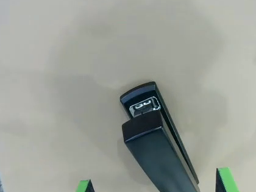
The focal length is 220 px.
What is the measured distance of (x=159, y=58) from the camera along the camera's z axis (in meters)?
0.177

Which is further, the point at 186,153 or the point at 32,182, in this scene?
the point at 32,182

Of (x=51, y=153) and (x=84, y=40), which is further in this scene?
(x=51, y=153)

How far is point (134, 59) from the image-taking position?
0.178m

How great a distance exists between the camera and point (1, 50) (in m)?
0.180

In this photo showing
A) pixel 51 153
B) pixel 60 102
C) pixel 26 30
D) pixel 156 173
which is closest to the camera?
pixel 156 173

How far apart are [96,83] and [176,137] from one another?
8.4 cm

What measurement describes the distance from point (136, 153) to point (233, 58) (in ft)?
0.375

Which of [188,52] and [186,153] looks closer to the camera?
[188,52]

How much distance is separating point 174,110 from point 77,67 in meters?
0.091

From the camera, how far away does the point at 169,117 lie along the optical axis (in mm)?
186

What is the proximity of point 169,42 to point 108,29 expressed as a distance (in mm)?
50

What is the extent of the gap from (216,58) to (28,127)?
18.8 cm

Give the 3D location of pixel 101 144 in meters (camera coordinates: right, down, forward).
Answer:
(-0.025, 0.046, 0.207)

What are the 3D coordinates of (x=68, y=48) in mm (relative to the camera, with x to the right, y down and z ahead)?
(-50, -41, 178)

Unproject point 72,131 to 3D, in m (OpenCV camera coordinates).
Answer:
(-0.053, 0.034, 0.204)

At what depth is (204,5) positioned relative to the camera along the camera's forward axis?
0.160 meters

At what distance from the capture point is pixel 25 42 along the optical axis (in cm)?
17.7

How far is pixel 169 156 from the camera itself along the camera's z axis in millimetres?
144

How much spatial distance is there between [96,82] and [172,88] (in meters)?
0.065

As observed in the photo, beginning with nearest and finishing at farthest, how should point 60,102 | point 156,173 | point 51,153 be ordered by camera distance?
point 156,173
point 60,102
point 51,153

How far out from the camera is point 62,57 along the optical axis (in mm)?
181

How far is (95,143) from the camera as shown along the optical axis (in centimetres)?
20.7
